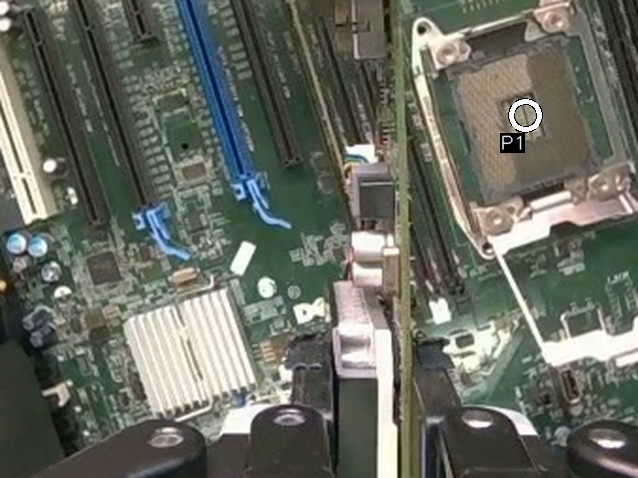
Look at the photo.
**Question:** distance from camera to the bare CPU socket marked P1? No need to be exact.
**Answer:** ~304 mm

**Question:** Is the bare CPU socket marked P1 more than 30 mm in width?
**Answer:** yep

